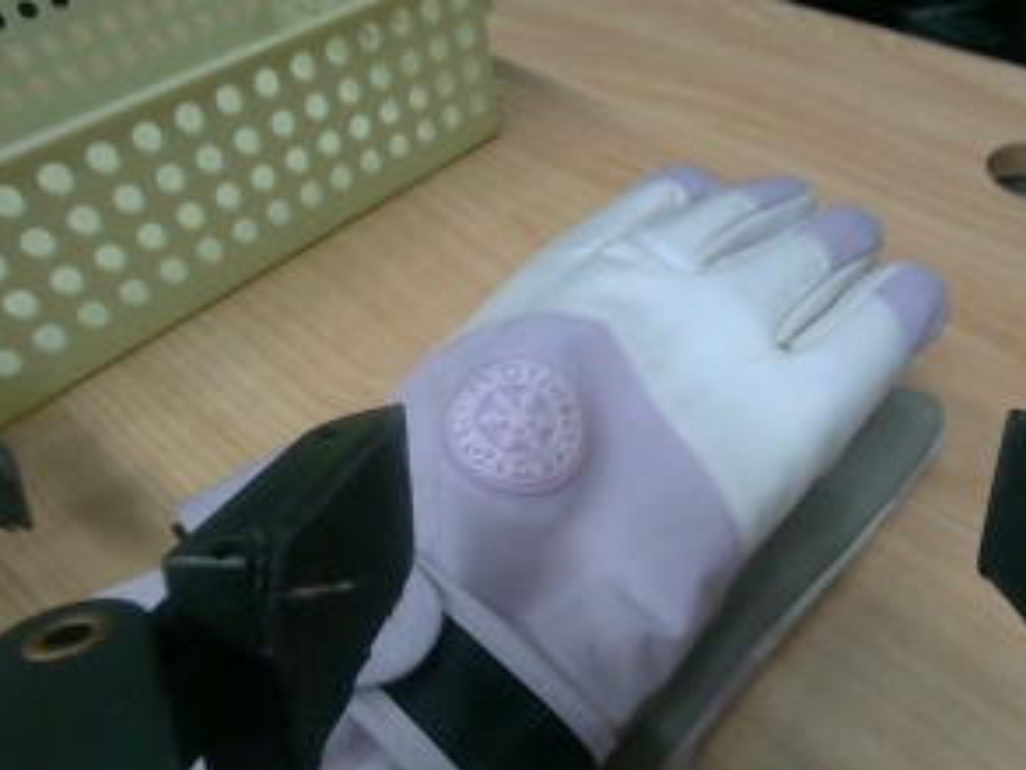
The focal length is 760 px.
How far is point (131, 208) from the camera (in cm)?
25.3
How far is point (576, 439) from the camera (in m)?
0.15
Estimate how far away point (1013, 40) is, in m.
1.72
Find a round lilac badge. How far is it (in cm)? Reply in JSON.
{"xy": [516, 407], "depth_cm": 15.1}
